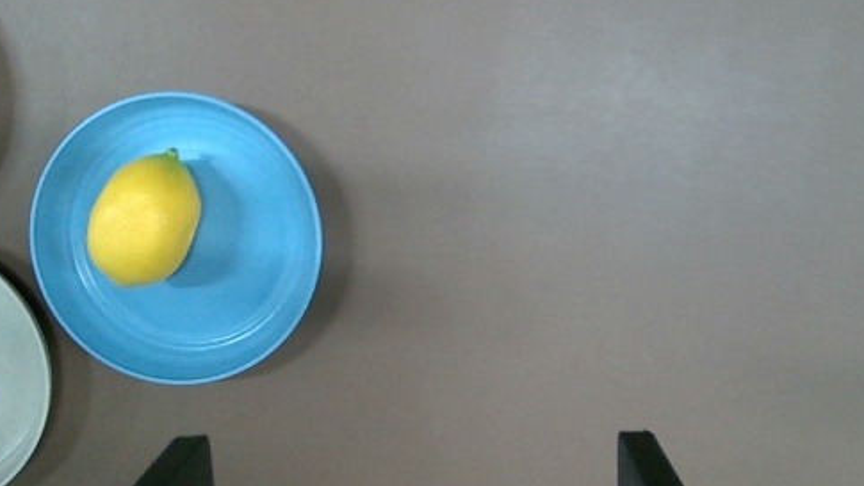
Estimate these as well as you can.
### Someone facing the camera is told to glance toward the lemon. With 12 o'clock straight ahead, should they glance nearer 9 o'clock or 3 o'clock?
3 o'clock.

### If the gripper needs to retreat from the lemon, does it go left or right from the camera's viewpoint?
Right.

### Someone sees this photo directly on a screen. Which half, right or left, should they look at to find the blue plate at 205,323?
Left.

